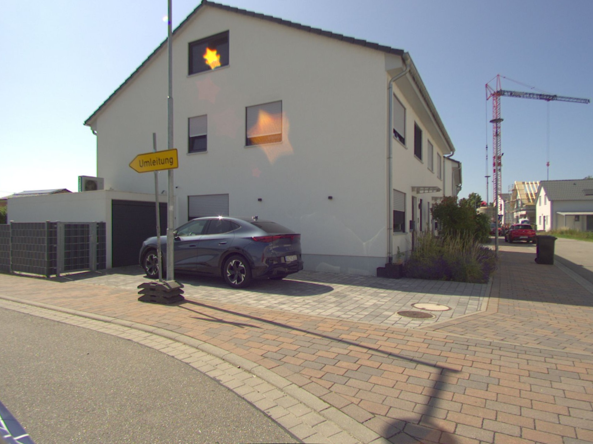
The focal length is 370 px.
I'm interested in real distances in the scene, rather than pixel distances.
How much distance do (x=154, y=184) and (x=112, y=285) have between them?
674 cm

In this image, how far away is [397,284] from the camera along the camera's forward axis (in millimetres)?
8843

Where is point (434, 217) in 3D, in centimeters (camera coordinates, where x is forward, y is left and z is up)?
(1590, -584, 20)

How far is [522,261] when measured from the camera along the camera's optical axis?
1468 cm

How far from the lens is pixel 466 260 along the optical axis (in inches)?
380

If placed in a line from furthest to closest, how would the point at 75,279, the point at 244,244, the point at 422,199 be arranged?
the point at 422,199, the point at 75,279, the point at 244,244

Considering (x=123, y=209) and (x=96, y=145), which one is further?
(x=96, y=145)

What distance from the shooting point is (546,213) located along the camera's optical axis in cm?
5574

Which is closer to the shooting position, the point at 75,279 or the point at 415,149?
the point at 75,279

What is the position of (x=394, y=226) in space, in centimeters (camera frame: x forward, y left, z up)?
(1032, -271, -12)

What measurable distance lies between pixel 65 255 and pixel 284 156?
6.89 m

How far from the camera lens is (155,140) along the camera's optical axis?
1432cm

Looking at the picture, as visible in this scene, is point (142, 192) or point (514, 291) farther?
point (142, 192)

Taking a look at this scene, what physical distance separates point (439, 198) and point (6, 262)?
1770 cm

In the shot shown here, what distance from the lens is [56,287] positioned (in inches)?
326

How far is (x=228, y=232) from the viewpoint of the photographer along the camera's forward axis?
8.34 metres

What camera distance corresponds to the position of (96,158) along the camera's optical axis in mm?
16041

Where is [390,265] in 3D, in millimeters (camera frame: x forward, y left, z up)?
(9809, -2475, -1108)

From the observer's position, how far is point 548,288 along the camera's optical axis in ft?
27.7

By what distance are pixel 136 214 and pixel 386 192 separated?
26.9 feet

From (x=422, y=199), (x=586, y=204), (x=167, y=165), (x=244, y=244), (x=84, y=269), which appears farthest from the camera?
(x=586, y=204)

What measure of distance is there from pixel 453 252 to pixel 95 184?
531 inches

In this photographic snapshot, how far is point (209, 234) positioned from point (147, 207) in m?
5.41
